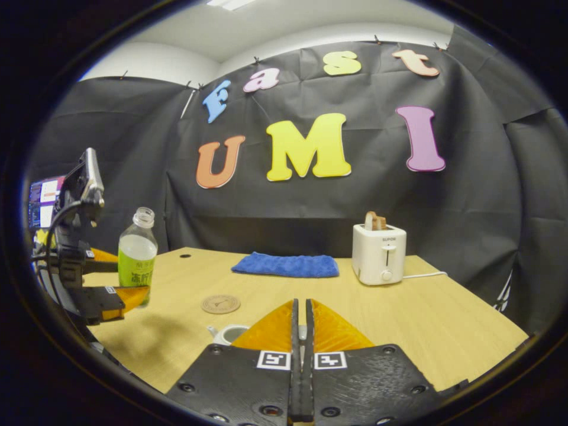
From where the picture was taken, point (421, 211) is about 0.552 metres away.
The distance separating point (231, 155) and the table at (398, 319) is roughly 0.995 metres.
Along the camera's viewing axis, the table at (398, 319) is 0.254 metres out.
